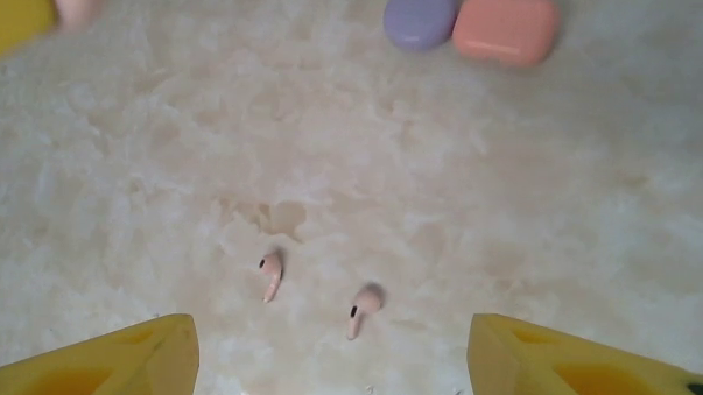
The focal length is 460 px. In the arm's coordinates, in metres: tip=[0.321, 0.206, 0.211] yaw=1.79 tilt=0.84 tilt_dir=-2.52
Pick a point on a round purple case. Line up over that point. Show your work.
Round purple case: at (422, 15)
Spot straight below the gripper: (467, 315)
Error right in the picture ~ -0.007 m
Error up in the picture ~ 0.189 m
Picture right, in the arm's axes = (cos(yaw), sin(yaw)) = (cos(1.79), sin(1.79)) = (-0.217, 0.976)
Picture up, in the arm's axes = (-sin(yaw), cos(yaw)) = (-0.976, -0.217)
Move = error right * picture right + error up * picture up = -0.007 * (-0.217, 0.976) + 0.189 * (-0.976, -0.217) = (-0.183, -0.048) m
Target = tip + move = (0.321, 0.206) + (-0.183, -0.048) = (0.138, 0.158) m
Length of the move = sqrt((-0.183)**2 + (-0.048)**2) = 0.189 m
Already lined up (within 0.02 m)? 0.189 >= 0.02, so no
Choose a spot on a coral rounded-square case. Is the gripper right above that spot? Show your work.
Coral rounded-square case: at (505, 26)
Spot straight below the gripper: (467, 315)
Error right in the picture ~ 0.042 m
Error up in the picture ~ 0.168 m
Picture right, in the arm's axes = (cos(yaw), sin(yaw)) = (cos(1.79), sin(1.79)) = (-0.217, 0.976)
Picture up, in the arm's axes = (-sin(yaw), cos(yaw)) = (-0.976, -0.217)
Move = error right * picture right + error up * picture up = 0.042 * (-0.217, 0.976) + 0.168 * (-0.976, -0.217) = (-0.173, 0.005) m
Target = tip + move = (0.321, 0.206) + (-0.173, 0.005) = (0.148, 0.211) m
Length of the move = sqrt((-0.173)**2 + 0.005**2) = 0.173 m
Lined up (within 0.02 m)? 0.173 >= 0.02, so no
